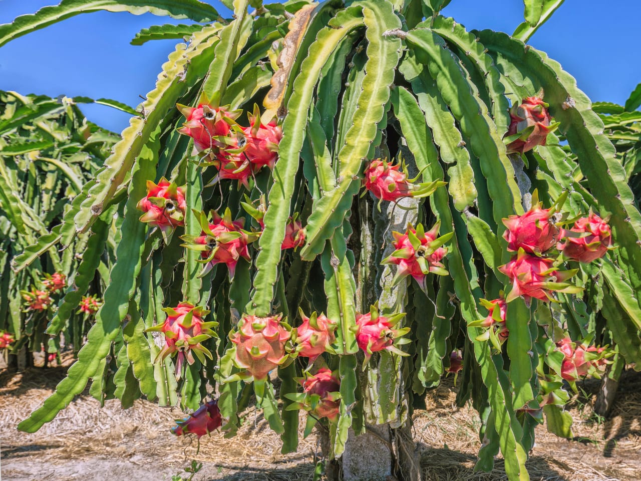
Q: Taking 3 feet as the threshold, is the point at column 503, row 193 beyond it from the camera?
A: yes
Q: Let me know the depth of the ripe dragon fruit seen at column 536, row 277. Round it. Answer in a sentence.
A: I'd estimate 4 feet.
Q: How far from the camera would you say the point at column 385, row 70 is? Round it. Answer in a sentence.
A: It's roughly 5 feet from the lens.
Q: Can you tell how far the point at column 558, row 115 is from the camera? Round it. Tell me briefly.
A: Around 5 feet.
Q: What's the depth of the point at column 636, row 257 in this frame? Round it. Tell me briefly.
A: About 5 feet from the camera.
